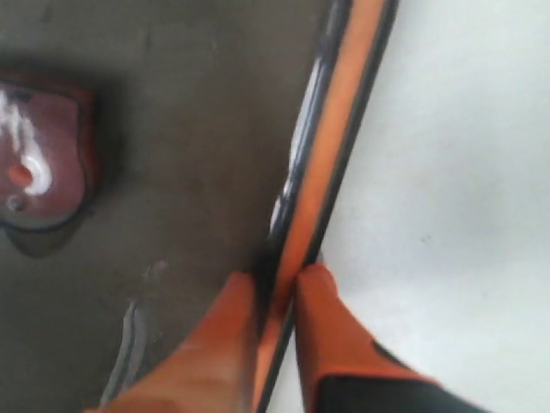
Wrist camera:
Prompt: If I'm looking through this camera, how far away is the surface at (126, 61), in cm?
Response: It's about 9.6 centimeters away.

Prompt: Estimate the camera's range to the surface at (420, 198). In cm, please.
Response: It's 12.0 centimeters away.

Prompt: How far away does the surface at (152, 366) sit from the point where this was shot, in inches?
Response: Maybe 5.4 inches.

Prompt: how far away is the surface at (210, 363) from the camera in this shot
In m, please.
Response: It's 0.073 meters away.

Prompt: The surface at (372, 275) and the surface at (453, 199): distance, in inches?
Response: My estimate is 1.3 inches.

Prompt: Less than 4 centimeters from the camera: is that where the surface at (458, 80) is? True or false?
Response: false

